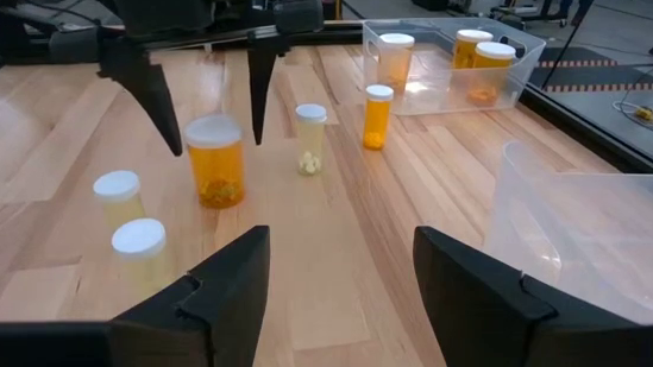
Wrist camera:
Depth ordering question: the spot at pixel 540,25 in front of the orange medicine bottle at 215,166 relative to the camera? No.
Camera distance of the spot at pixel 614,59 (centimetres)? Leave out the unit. 352.6
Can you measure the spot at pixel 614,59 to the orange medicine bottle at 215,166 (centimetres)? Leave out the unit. 434.4
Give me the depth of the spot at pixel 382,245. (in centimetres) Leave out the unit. 29.7
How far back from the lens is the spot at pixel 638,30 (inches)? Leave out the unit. 168.3
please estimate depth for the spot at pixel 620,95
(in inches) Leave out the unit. 112.9
